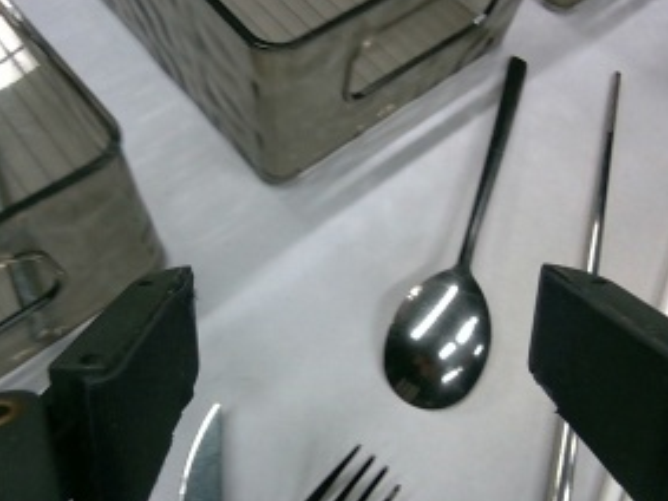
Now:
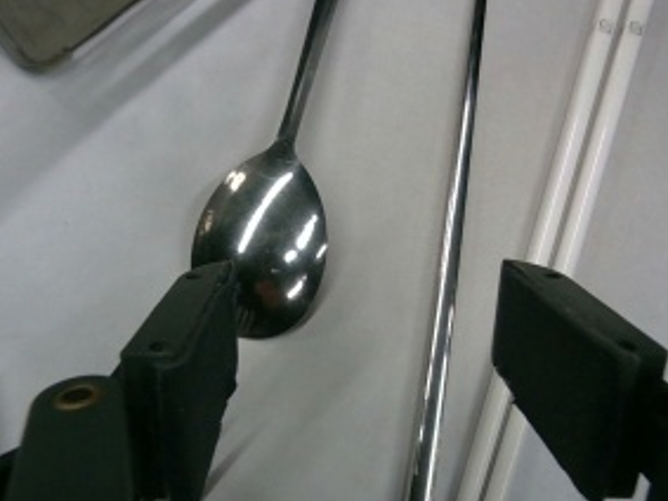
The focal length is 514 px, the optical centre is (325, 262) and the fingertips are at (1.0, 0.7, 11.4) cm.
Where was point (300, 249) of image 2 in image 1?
[460, 344]
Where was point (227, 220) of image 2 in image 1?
[409, 314]
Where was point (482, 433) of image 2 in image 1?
out of view
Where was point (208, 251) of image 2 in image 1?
[392, 337]
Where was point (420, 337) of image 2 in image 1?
[551, 427]
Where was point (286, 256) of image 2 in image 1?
[446, 347]
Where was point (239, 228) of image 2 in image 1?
[417, 321]
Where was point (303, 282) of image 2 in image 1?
[461, 370]
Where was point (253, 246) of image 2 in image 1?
[427, 337]
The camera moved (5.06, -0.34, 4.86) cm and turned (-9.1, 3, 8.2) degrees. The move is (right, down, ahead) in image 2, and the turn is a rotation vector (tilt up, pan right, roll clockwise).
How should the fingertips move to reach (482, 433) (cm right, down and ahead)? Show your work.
In image 1: out of view, so can't triangulate
Estimated depth: about 14.0 cm
Right of the camera = (x - centre x) * depth / focal length = (482 - 325) * 14.0 / 514 = 4.3 cm
Down from the camera = (y - centre y) * depth / focal length = (433 - 262) * 14.0 / 514 = 4.7 cm
Offset = (right, down, depth) - fingertips = (4.3, 4.7, 14.0) - (1.0, 0.7, 11.4) = (3.3, 4.0, 2.6) cm
Is that point where the fingertips would close? no
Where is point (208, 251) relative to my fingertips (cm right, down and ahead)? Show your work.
In image 1: (392, 337)
Lens distortion: small
With the camera's turn undone = (392, 337) rotated by (9.1, -3, -8.2) degrees = (368, 247)
Shift in x = 368 - 208 = 160 px
Pixels from centre = 368 - 325 = 43 px
Depth = (focal length * move right - pixels from centre * move ahead) / shift = (514 * 5.06 - 43 * 4.86) / 160 = (2600.84 - 208.98) / 160 = 2391.86 / 160 = 14.9 cm
Right of the camera = (x - centre x) * depth / focal length = (208 - 325) * 14.9 / 514 = -3.4 cm
Down from the camera = (y - centre y) * depth / focal length = (251 - 262) * 14.9 / 514 = -0.3 cm
Offset = (right, down, depth) - fingertips = (-3.4, -0.3, 14.9) - (1.0, 0.7, 11.4) = (-4.4, -1.0, 3.5) cm
Is that point where the fingertips would close? no
